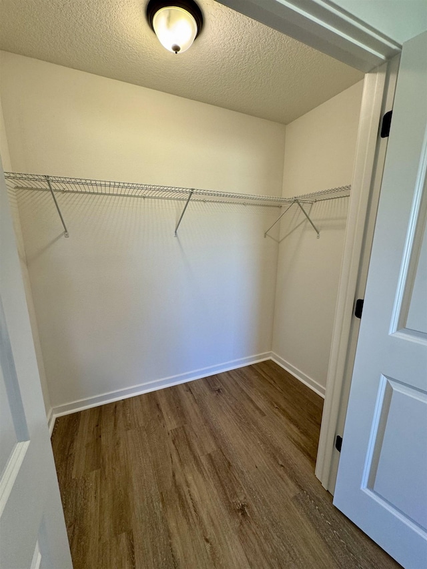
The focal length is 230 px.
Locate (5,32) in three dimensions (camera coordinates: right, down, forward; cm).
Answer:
(-111, -135, 122)

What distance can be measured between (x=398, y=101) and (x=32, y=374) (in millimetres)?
1478

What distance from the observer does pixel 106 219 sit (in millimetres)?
1745

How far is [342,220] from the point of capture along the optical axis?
1.80 meters

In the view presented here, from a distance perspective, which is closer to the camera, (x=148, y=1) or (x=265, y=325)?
(x=148, y=1)

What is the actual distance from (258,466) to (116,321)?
1459mm

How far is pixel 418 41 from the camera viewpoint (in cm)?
78

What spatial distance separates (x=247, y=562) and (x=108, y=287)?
5.84 ft

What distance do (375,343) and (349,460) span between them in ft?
2.12

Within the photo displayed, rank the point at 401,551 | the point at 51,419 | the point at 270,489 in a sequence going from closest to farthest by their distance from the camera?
the point at 401,551 → the point at 270,489 → the point at 51,419

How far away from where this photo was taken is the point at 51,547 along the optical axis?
60cm

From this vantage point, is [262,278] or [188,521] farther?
[262,278]

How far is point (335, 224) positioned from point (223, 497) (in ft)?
6.58

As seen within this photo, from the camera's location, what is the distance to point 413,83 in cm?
80

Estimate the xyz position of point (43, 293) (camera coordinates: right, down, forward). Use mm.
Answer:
(-1235, 63, 1660)

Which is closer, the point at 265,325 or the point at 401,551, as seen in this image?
the point at 401,551

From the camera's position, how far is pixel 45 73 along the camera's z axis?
1.46 m

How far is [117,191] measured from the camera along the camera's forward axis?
1.75 meters

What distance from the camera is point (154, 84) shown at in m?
1.67

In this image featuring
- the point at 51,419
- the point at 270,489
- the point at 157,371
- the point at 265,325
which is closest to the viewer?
the point at 270,489

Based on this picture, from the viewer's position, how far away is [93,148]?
1.64 meters

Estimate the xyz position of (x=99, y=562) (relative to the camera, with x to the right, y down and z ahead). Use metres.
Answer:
(-0.51, 1.24, 1.02)

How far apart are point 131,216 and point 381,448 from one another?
2.04 metres
